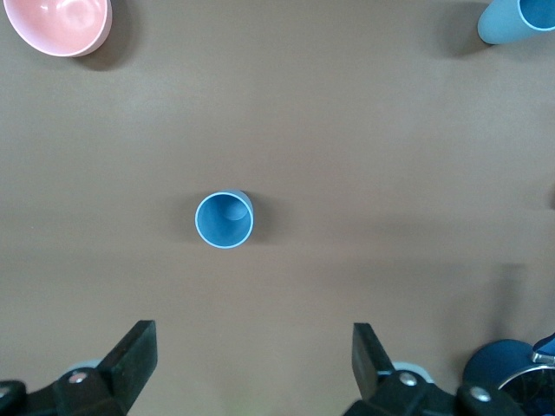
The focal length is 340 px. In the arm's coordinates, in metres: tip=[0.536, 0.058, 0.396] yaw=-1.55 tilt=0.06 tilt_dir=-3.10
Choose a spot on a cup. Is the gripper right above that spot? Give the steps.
Cup: pixel (224, 217)
Where the gripper would land: (270, 203)
Gap right in the picture ≈ -0.076 m
Gap up in the picture ≈ -0.019 m
Picture right, in the arm's axes = (cos(yaw), sin(yaw)) = (cos(-1.55), sin(-1.55)) = (0.021, -1.000)
Picture up, in the arm's axes = (-sin(yaw), cos(yaw)) = (1.000, 0.021)
Move = gap right × picture right + gap up × picture up = -0.076 × (0.021, -1.000) + (-0.019) × (1.000, 0.021) = (-0.021, 0.076) m
Target = tip + move = (0.536, 0.058) + (-0.021, 0.076) = (0.515, 0.134) m
Distance to move = √((-0.021)² + 0.076²) = 0.079 m
Lined up (within 0.02 m)? 0.079 ≥ 0.02, so no
